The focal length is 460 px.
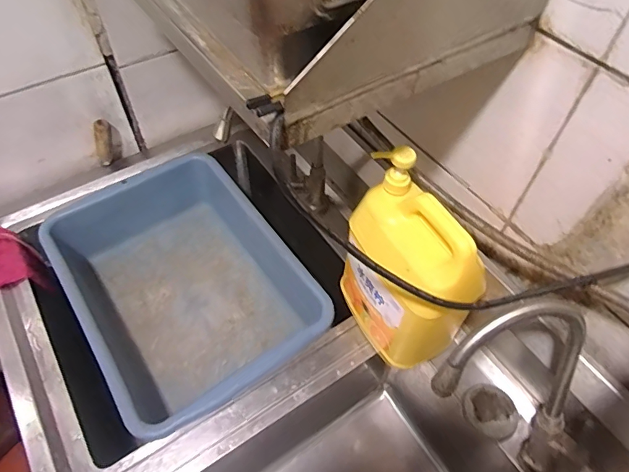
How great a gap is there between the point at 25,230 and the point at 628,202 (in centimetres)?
99.4

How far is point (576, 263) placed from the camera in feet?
1.910

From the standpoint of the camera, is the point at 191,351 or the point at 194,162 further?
the point at 194,162

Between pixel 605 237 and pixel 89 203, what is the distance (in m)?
0.884

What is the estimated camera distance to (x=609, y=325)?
0.602 m

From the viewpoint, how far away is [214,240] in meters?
1.035

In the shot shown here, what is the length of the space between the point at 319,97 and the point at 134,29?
0.623 meters

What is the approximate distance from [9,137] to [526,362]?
0.986 metres

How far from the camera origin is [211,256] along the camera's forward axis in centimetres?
101.6

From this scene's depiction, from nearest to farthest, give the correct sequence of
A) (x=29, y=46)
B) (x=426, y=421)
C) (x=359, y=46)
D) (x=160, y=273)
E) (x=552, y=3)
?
1. (x=359, y=46)
2. (x=552, y=3)
3. (x=29, y=46)
4. (x=426, y=421)
5. (x=160, y=273)

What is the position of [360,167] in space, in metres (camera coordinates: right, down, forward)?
(0.091, -0.135, 0.910)

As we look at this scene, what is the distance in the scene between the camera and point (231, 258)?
3.325 feet

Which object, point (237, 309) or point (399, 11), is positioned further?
point (237, 309)

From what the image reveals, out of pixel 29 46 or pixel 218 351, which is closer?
pixel 29 46

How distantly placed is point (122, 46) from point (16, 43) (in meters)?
0.165

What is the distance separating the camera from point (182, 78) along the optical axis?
943 millimetres

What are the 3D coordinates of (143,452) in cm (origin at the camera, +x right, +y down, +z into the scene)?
(-24.6, 31.1, 66.0)

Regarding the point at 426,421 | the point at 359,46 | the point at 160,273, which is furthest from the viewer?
the point at 160,273

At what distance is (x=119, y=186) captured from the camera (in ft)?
3.114

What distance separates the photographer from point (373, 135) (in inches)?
26.50

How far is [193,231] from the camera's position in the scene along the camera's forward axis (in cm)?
104.6

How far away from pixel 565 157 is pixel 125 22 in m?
0.745

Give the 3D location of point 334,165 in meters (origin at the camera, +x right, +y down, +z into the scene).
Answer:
(0.040, -0.139, 0.909)
